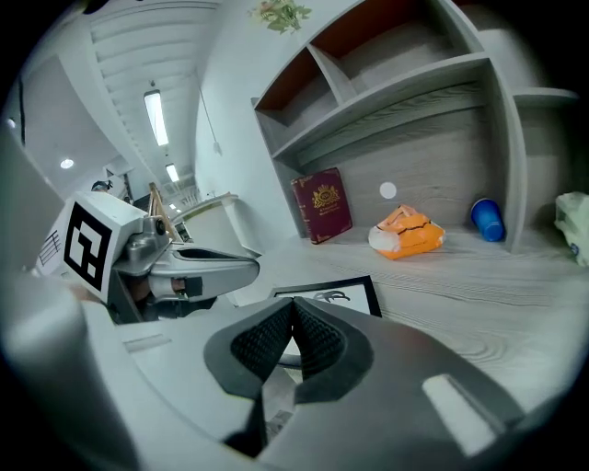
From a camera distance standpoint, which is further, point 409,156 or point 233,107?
point 233,107

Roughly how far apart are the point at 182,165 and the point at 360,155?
4.449 meters

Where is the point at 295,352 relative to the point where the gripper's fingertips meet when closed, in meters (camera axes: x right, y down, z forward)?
(0.008, 0.108, 0.043)

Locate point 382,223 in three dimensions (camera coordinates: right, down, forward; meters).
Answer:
(0.191, -0.018, 0.275)

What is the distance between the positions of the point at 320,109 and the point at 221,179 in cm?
149.8

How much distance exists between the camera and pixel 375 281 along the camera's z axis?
0.224 meters

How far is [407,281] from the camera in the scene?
0.188 meters

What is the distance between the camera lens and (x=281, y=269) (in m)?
0.387

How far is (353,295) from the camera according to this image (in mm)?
203

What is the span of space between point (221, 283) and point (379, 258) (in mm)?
297

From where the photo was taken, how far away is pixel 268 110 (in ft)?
1.442

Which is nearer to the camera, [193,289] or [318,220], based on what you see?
[193,289]

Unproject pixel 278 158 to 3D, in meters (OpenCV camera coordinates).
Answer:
(-0.061, -0.268, 0.478)

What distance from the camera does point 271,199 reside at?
857 mm

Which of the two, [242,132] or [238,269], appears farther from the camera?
[242,132]

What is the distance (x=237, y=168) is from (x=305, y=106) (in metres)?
0.811

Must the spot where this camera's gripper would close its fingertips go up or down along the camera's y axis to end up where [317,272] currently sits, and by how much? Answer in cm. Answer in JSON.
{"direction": "down", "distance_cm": 4.4}

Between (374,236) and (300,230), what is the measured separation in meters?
0.298

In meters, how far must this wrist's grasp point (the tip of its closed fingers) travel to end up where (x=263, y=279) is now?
0.284

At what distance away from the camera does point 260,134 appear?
0.655 m

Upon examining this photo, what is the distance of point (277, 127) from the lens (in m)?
0.470

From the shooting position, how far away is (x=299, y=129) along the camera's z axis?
464 mm

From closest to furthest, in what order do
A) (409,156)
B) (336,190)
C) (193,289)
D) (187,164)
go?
(193,289), (409,156), (336,190), (187,164)

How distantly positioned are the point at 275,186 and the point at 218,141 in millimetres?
956

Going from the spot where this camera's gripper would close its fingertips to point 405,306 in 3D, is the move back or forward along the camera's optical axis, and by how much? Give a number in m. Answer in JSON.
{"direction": "forward", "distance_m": 0.046}

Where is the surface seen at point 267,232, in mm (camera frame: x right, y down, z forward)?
(-225, 9, 1118)

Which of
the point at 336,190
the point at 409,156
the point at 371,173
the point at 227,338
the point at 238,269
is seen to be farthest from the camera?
the point at 336,190
